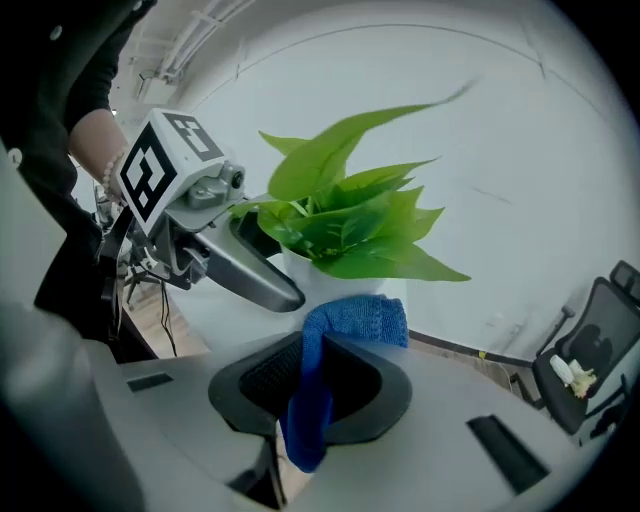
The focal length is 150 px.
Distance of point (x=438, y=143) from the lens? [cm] 53 centimeters
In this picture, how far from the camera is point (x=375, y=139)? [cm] 67 centimeters
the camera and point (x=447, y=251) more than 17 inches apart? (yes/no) yes
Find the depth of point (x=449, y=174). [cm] 56 centimeters
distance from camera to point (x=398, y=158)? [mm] 659 millimeters
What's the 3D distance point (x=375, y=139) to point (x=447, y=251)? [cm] 74 centimeters
